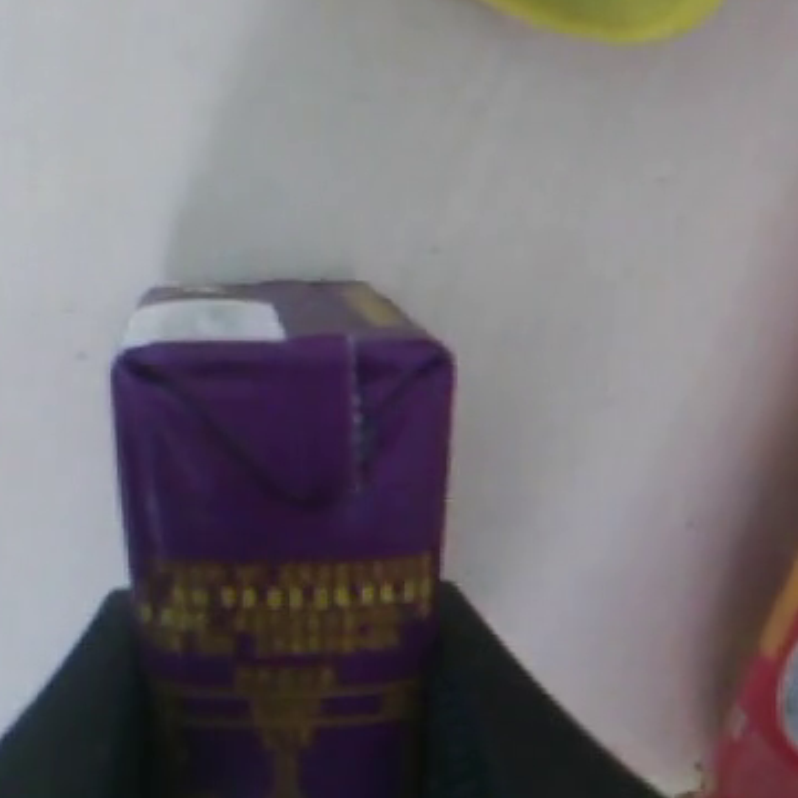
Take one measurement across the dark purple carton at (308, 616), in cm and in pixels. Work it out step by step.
Actual size ≈ 2.6 cm
Opposite edges: (138, 616), (434, 616)
Apparent size = 434 − 138 = 296 px
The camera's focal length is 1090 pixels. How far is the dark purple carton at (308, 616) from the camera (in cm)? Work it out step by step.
Depth = focal length × actual size ÷ apparent size = 1090 × 2.6 ÷ 296 = 9.6 cm
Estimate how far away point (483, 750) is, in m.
0.084
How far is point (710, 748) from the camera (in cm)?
16.6
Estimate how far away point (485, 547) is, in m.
0.156
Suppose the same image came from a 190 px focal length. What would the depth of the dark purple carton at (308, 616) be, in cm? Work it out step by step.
Depth = focal length × actual size ÷ apparent size = 190 × 2.6 ÷ 296 = 1.7 cm
